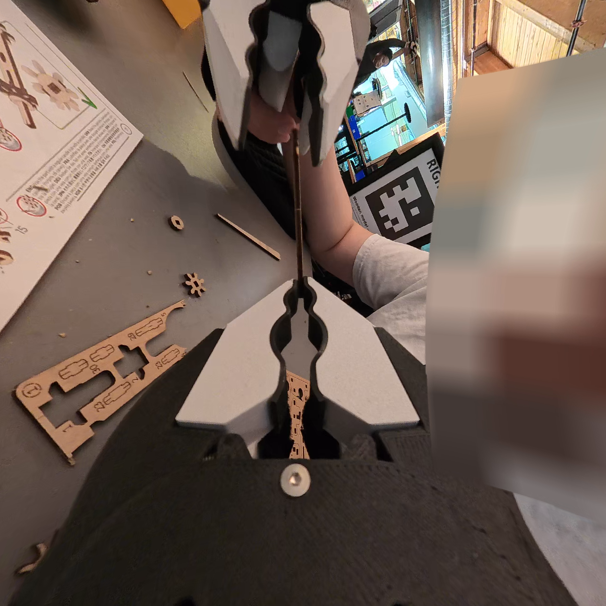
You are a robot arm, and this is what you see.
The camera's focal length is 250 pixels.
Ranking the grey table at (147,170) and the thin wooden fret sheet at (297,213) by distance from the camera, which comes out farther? grey table
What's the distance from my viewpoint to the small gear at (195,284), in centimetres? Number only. 17.4
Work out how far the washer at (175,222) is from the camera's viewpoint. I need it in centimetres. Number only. 17.5
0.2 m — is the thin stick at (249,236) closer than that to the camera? Nope
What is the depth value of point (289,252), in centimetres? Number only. 34.3
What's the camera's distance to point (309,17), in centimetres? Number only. 13.3
